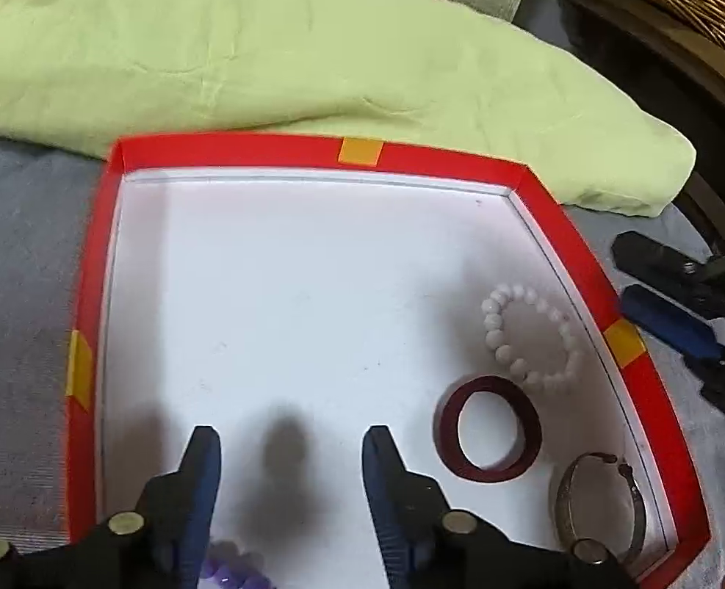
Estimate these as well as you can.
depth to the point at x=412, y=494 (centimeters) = 8.9
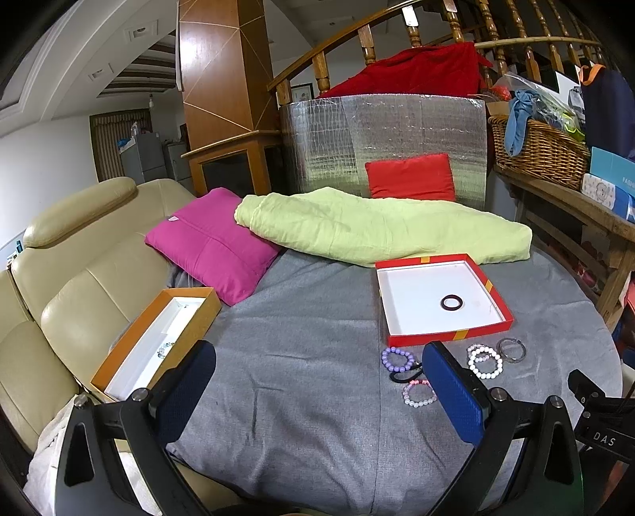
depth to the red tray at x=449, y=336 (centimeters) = 37.8
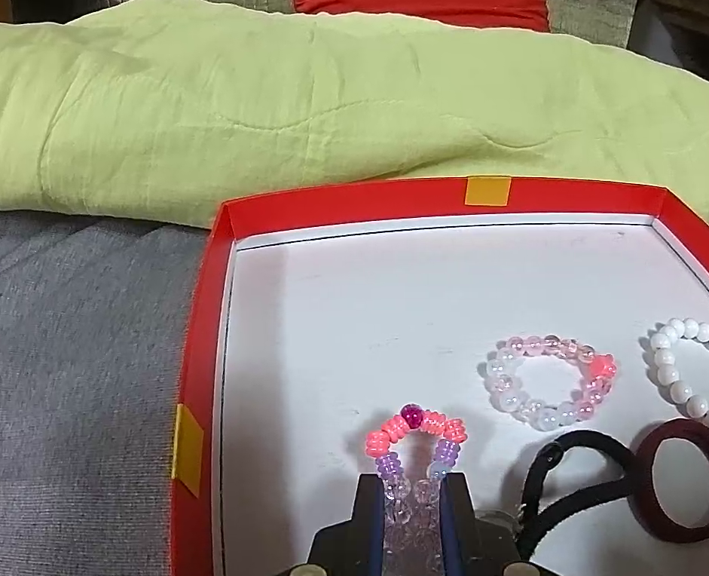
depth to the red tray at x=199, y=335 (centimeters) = 15.5
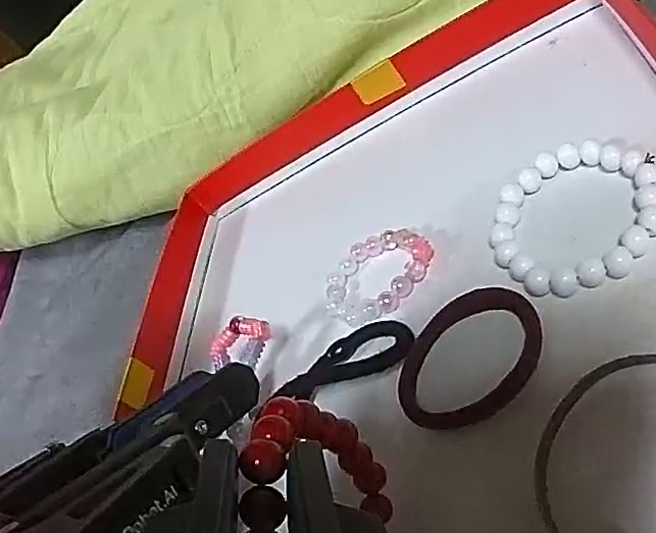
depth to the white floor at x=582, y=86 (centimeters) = 24.1
